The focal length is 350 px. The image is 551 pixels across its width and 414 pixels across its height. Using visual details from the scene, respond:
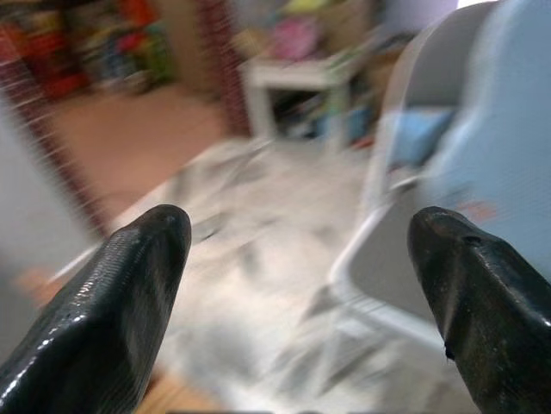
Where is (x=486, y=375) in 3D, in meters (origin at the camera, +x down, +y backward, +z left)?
(0.033, -0.067, -0.041)

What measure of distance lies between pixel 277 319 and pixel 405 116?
65.7 cm

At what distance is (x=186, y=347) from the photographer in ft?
3.23

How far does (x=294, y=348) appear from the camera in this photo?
93.9 centimetres

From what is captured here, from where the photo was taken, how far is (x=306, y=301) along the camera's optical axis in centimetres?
104.4

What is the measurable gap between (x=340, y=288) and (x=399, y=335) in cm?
11.7

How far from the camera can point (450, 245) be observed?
0.08m

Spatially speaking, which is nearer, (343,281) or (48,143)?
(343,281)

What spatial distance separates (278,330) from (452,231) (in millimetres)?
964

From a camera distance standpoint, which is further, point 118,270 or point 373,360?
point 373,360

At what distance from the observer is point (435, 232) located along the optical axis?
0.09 m

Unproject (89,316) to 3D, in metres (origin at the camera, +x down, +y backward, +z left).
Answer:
(0.018, -0.056, 0.031)

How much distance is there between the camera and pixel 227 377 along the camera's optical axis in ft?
2.96

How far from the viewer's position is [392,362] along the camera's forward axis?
877 millimetres

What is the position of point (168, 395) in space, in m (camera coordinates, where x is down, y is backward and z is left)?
(0.480, -0.886, 0.280)

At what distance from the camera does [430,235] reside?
8.9 centimetres

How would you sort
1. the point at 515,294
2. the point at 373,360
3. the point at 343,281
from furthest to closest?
the point at 373,360, the point at 343,281, the point at 515,294

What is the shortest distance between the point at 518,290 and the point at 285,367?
3.059 feet

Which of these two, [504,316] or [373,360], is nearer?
[504,316]

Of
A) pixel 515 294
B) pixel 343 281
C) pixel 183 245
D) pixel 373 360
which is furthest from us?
pixel 373 360

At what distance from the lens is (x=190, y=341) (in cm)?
99.8

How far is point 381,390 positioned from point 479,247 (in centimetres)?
90.3

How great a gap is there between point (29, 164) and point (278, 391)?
91.1 centimetres
